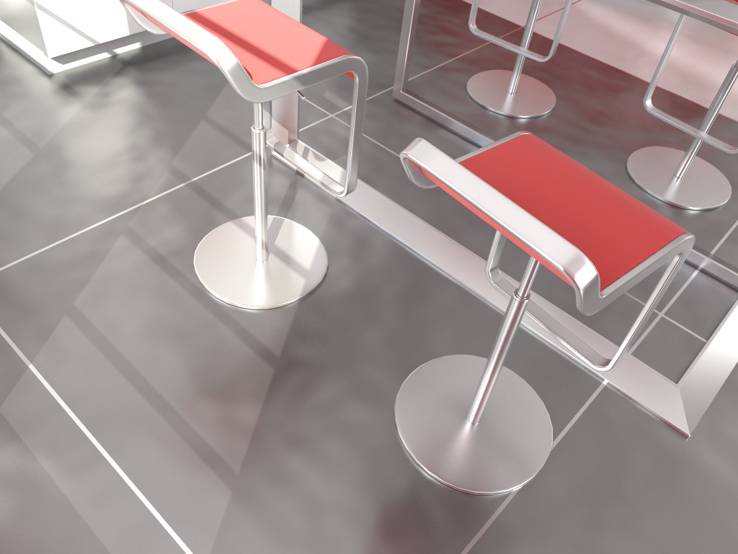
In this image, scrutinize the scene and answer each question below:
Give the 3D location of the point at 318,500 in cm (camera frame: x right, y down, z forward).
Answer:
(-12, 52, 150)

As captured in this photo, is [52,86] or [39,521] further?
[52,86]

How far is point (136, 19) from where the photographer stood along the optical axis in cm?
148

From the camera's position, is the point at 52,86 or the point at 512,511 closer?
the point at 512,511

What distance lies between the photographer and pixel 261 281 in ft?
6.43

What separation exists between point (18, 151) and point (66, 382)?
43.1 inches

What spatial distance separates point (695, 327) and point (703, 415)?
13.7 inches

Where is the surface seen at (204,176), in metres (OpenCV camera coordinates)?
(-0.60, -0.36, 2.32)

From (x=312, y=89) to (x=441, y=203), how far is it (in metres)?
0.90

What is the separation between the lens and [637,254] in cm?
109

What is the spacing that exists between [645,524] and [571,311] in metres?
0.68

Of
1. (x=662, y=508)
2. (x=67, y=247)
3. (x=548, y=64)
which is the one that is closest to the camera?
(x=662, y=508)

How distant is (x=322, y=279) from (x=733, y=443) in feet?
4.08

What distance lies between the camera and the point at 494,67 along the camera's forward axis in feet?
10.4

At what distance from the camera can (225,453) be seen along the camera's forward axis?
5.12 ft

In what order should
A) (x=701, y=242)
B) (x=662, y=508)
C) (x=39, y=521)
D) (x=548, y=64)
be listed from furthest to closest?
(x=548, y=64)
(x=701, y=242)
(x=662, y=508)
(x=39, y=521)

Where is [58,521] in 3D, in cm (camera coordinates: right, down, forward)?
(-68, 54, 141)

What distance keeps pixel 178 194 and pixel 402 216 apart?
30.9 inches

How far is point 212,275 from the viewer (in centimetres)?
196

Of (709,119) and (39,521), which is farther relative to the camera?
(709,119)

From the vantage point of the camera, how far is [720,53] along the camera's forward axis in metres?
3.55

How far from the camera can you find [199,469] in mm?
1524

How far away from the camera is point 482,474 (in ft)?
5.17
